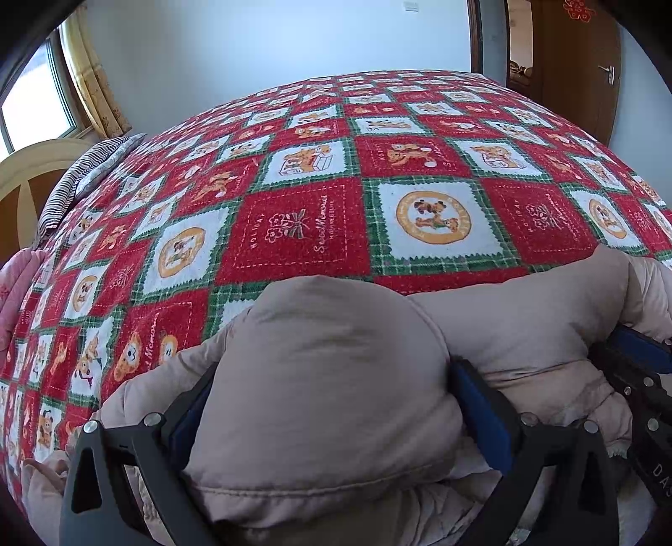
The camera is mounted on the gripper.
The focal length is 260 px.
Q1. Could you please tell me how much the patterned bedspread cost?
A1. I'm sorry, but the photo doesn't show what the bedspread cost.

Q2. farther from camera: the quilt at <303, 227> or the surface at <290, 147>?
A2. The surface at <290, 147>

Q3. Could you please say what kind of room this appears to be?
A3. It appears to be a bedroom.

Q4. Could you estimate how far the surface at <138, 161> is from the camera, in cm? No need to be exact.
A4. Approx. 54 cm

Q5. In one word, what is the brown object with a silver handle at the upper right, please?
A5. Door

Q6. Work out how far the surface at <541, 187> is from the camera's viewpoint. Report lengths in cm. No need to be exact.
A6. Approx. 17 cm

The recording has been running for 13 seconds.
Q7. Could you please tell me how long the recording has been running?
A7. 13 seconds

